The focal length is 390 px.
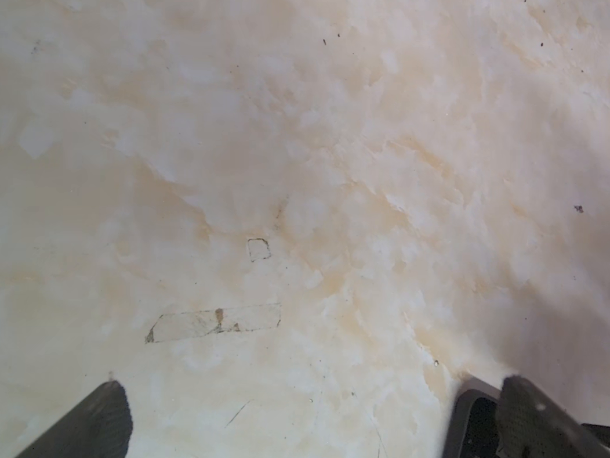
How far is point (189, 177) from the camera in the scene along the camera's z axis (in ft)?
0.672

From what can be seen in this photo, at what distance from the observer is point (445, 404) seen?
269mm

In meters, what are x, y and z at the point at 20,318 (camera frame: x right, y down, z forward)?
(-0.122, 0.035, 0.173)

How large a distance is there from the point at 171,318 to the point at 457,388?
0.195 metres

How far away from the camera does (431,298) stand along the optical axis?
0.269m

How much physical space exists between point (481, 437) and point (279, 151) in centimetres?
21.9

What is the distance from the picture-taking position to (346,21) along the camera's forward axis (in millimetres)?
252

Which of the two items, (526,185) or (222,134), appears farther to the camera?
(526,185)

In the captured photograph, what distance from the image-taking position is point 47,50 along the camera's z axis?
17.9cm

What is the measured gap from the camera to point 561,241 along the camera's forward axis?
333 mm

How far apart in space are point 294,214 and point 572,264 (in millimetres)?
264

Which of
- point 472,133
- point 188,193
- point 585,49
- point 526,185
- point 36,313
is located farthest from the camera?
point 585,49

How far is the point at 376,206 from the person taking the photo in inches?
10.00

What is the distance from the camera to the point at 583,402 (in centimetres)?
32.9

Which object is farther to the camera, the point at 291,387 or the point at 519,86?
the point at 519,86

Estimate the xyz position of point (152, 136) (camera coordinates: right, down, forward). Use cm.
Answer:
(-7.8, -4.6, 19.8)

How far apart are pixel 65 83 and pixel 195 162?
0.227ft

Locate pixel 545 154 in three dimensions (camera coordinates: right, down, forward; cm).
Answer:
(21.1, -6.3, 33.2)

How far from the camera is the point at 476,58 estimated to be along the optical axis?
303 mm

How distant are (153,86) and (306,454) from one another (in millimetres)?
203

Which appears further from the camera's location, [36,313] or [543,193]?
[543,193]

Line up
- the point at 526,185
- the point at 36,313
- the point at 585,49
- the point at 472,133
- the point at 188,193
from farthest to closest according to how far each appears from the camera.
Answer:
the point at 585,49
the point at 526,185
the point at 472,133
the point at 188,193
the point at 36,313

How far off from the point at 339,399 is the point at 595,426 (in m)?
0.190
